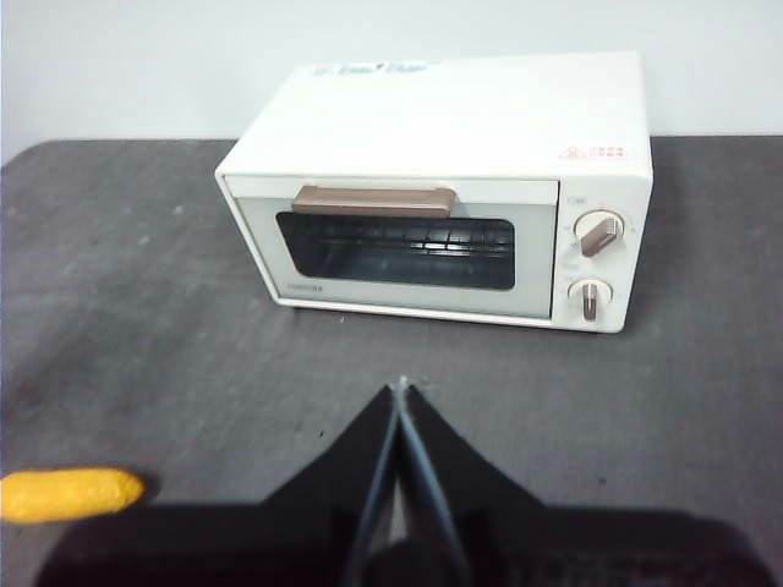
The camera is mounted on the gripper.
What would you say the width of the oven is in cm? 35.5 cm
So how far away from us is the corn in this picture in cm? 46.5 cm
